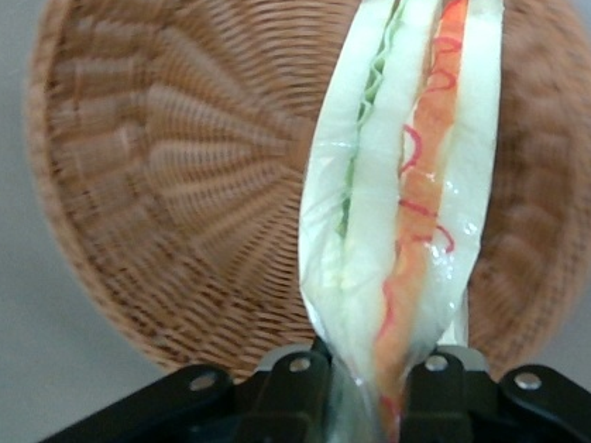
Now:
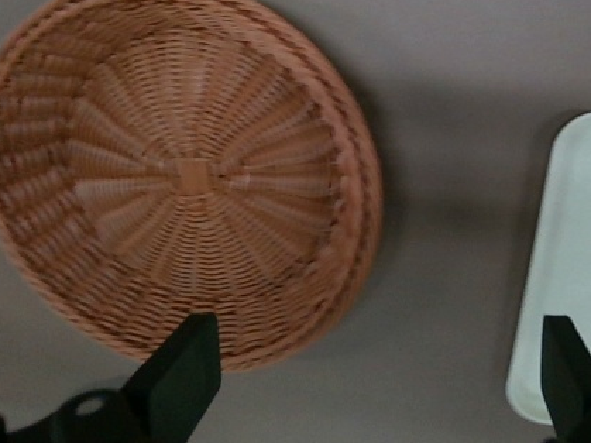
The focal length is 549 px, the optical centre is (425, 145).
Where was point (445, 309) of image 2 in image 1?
hidden
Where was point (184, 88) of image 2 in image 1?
hidden
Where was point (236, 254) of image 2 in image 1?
hidden
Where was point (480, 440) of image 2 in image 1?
out of view
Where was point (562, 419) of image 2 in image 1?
on the gripper
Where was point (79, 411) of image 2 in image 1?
on the gripper
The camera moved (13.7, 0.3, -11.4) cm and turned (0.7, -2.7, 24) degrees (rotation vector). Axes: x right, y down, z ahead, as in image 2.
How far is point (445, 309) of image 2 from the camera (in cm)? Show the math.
Match in image 1: hidden, so can't triangulate
Depth by eye: about 44.7 cm
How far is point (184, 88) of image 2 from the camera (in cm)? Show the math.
Match in image 1: hidden, so can't triangulate
Depth by eye: about 40.6 cm
